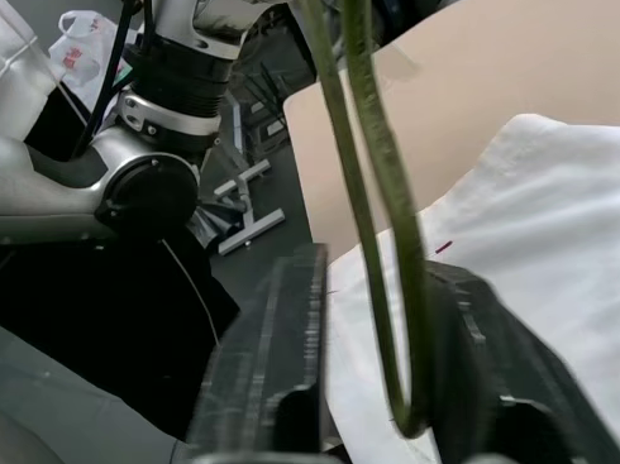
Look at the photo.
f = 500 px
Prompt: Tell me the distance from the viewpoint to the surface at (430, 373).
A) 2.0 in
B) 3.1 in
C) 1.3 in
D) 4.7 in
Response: B

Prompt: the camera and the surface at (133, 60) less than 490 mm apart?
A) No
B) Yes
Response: B

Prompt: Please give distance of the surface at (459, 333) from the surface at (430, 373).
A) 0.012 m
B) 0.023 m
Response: A

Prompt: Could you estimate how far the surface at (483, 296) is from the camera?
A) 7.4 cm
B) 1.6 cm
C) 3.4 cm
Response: A

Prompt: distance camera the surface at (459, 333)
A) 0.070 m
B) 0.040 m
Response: A

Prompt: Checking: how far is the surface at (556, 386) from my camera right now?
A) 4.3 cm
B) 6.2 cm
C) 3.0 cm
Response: B

